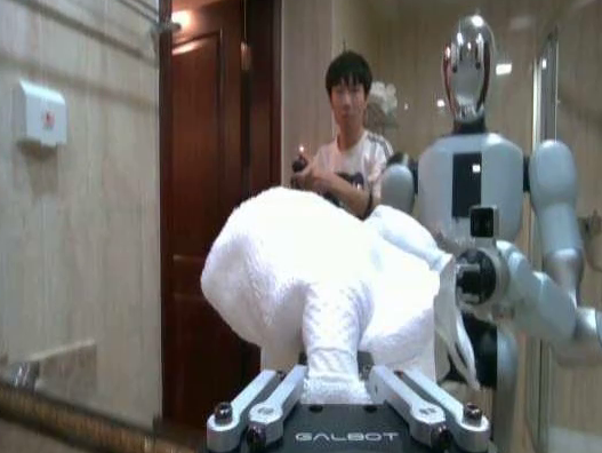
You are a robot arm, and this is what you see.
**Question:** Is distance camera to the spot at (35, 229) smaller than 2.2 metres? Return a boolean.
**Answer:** True

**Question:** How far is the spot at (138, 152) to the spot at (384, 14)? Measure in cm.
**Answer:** About 198.6 centimetres.

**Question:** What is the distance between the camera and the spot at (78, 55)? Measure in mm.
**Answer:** About 1000 millimetres.

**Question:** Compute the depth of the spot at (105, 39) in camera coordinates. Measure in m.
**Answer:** About 1.073 metres.

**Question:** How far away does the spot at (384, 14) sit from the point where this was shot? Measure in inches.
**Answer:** About 100.3 inches.

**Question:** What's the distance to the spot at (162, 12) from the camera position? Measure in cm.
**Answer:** About 126.4 centimetres.

